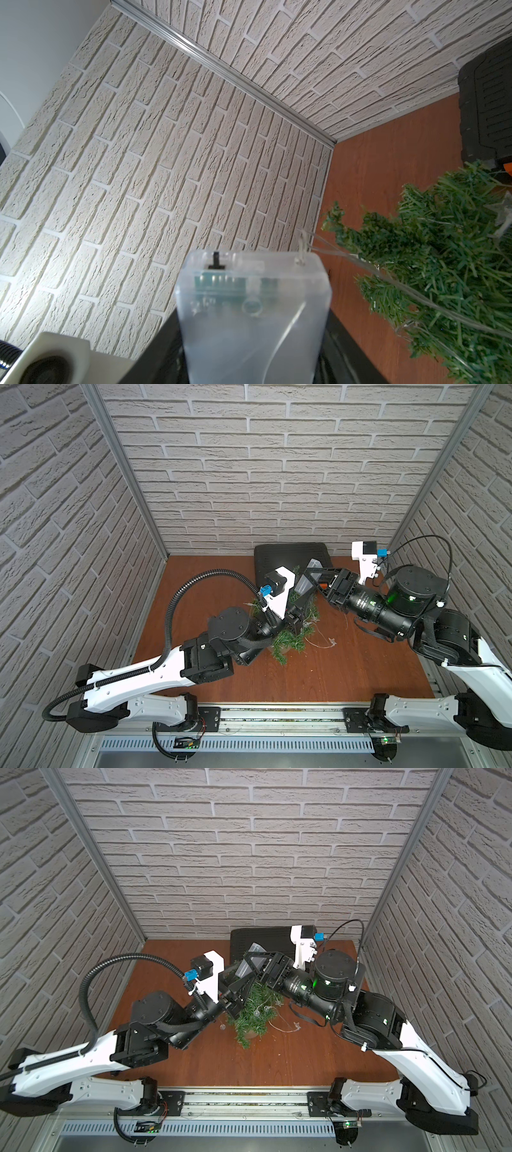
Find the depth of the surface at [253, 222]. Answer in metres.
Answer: Approximately 0.810 m.
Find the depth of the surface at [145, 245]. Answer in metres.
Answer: Approximately 0.659 m.
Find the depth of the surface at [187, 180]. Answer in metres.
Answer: Approximately 0.727 m.
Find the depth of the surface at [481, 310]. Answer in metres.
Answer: Approximately 0.173 m.
